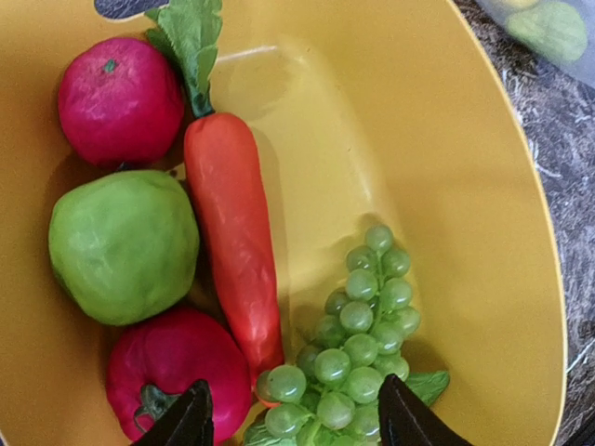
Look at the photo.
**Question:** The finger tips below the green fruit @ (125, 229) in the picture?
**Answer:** Yes.

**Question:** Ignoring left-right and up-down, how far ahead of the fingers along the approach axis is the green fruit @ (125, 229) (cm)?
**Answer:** The forward offset of the green fruit @ (125, 229) from the gripper's fingertips along the approach axis is 4.1 cm.

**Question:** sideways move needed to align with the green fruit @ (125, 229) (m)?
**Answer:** To line the gripper up with the green fruit @ (125, 229), it needs to move 0.068 m left.

